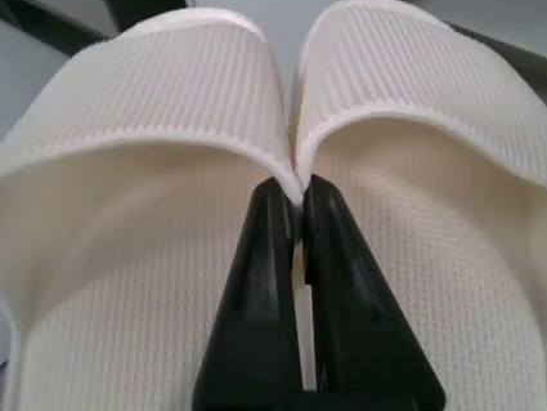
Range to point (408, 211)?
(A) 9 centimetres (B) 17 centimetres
(B)
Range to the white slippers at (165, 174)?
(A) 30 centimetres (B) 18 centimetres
(B)
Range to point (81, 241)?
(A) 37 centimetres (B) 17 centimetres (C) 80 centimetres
(B)
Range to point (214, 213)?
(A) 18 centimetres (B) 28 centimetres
(A)
